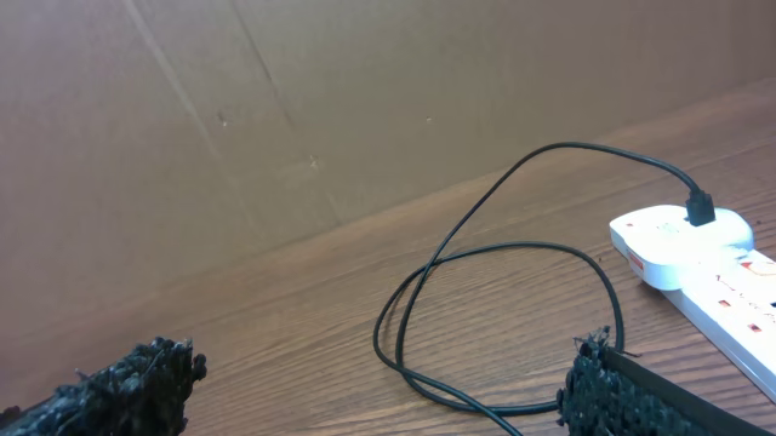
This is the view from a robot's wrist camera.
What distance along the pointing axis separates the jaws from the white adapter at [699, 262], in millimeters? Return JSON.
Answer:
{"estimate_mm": 150}
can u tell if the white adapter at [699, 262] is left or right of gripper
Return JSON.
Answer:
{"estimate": "right"}
